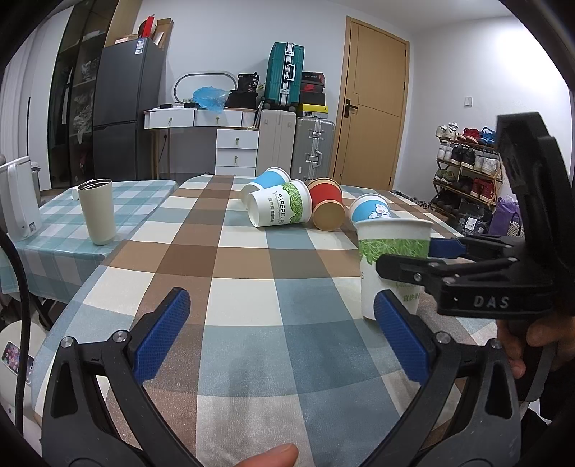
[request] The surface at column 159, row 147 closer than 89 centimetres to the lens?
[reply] no
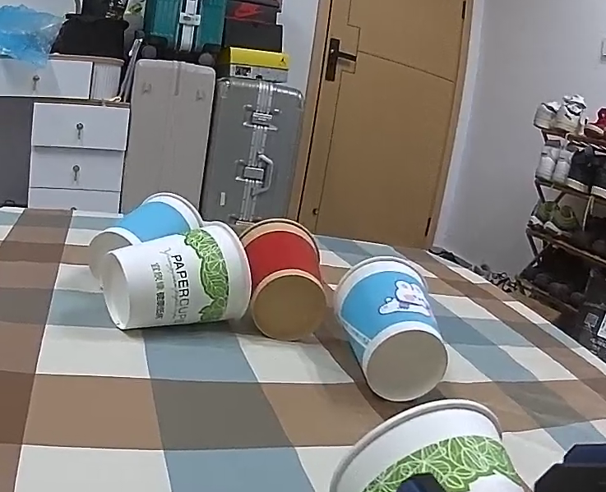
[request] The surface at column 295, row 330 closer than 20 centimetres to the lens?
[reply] no
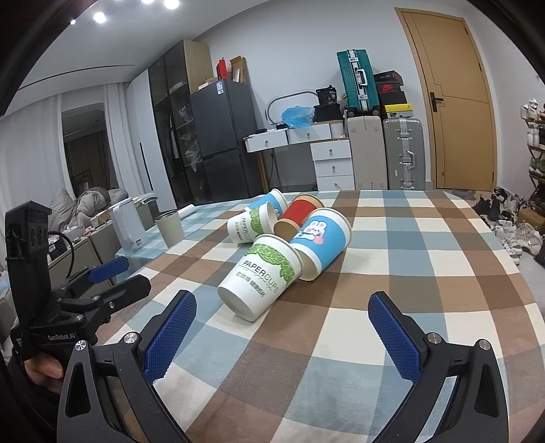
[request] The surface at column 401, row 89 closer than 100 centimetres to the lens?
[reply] no
